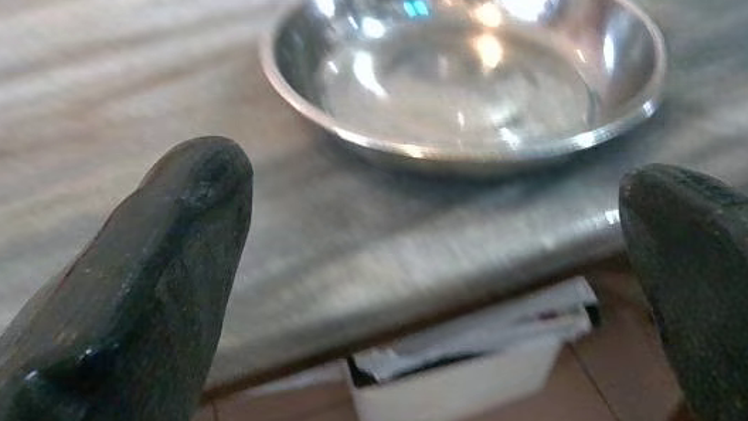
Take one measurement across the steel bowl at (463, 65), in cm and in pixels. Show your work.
Real span ≈ 15.4 cm
Opposite edges: (268, 76), (665, 54)
Span in pixels = √((665 - 268)² + (76 - 54)²) = 398 px
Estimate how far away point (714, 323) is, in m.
0.074
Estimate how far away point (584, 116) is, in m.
0.226
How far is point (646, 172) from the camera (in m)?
0.095
